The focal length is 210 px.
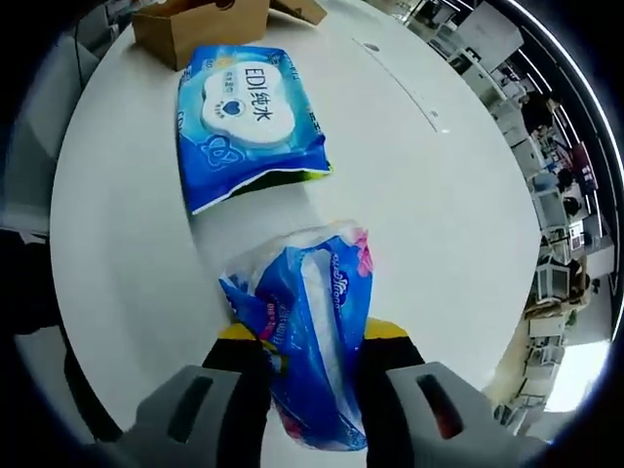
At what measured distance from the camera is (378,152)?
0.209 meters

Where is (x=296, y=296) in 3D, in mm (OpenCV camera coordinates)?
(-6, 26, 78)

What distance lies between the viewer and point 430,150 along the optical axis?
9.55 inches

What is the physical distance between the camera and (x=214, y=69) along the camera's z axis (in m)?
0.134

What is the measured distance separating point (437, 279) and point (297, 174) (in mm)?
182

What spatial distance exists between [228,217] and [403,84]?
14.57 inches

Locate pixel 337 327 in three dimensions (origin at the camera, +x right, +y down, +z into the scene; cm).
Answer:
(1.0, 4.0, 7.8)

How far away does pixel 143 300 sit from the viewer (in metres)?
0.115

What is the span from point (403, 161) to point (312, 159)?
0.139 metres

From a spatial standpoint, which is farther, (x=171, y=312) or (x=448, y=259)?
(x=448, y=259)

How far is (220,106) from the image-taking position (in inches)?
5.00

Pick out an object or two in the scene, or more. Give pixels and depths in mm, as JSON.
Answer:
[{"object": "wipes pack", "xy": [249, 122], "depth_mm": 131}]

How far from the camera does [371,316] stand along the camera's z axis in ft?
0.535

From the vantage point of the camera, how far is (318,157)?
0.451 feet

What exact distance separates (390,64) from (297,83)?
0.988ft

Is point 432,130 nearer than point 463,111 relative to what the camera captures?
Yes

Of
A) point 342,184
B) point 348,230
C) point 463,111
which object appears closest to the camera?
point 348,230

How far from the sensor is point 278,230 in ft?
0.522
